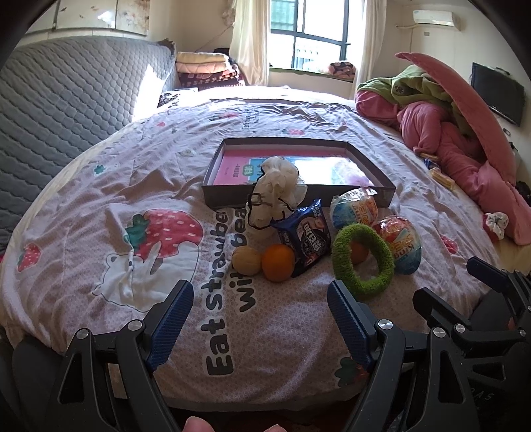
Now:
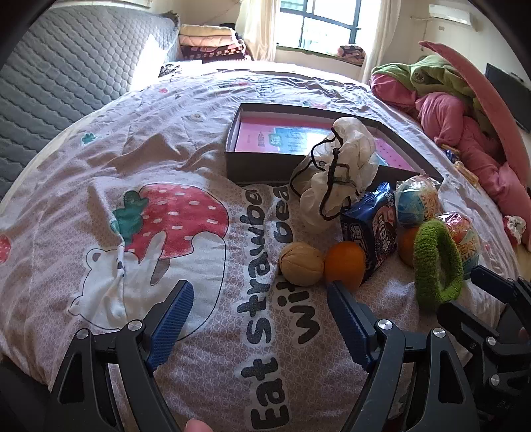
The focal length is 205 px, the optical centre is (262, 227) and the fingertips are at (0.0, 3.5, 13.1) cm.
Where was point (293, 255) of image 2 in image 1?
[237, 253]
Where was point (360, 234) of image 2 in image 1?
[288, 238]
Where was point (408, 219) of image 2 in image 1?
[341, 226]
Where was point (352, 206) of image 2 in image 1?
[285, 219]
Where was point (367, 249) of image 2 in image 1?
[294, 249]
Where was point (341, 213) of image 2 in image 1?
[272, 224]
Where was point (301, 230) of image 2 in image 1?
[252, 238]
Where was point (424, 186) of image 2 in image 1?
[358, 197]
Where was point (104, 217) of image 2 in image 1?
[118, 232]
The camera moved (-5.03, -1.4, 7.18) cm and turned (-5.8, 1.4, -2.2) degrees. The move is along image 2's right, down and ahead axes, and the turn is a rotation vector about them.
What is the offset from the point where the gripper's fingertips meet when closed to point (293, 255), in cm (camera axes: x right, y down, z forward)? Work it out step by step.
In image 1: (237, 253)
Lens distortion: small
Corrected for the turn = (237, 253) rotated by (5.8, -1.4, 2.2) degrees = (232, 231)
Shift in x = 232 − 293 = -61 px
Pixels from centre = 232 − 262 = -30 px
Depth = (focal length × move right − pixels from centre × move ahead) ÷ shift = (205 × (-5.03) − (-30) × 7.18) ÷ (-61) = (-1031.15 − (-215.4)) ÷ (-61) = -815.75 ÷ (-61) = 13.4 cm
Right of the camera = (x − centre x) × depth ÷ focal length = (293 − 262) × 13.4 ÷ 205 = 2.0 cm
Down from the camera = (y − centre y) × depth ÷ focal length = (255 − 227) × 13.4 ÷ 205 = 1.8 cm
From the fingertips = (right, down, depth) − fingertips = (2.0, 1.8, 13.4) − (0.0, 3.5, 13.1) = (2.0, -1.7, 0.3) cm
Would the fingertips close on that exact spot? maybe
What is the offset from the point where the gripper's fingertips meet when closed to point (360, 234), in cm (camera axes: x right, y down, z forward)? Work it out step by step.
In image 1: (288, 238)
Lens distortion: too large to triangulate
Estimated depth ≈ 13.7 cm
Right of the camera ≈ 7.1 cm
Down from the camera ≈ 0.4 cm
From the fingertips = (right, down, depth) − fingertips = (7.1, 0.4, 13.7) − (0.0, 3.5, 13.1) = (7.1, -3.1, 0.6) cm
Would the fingertips close on that exact spot? no
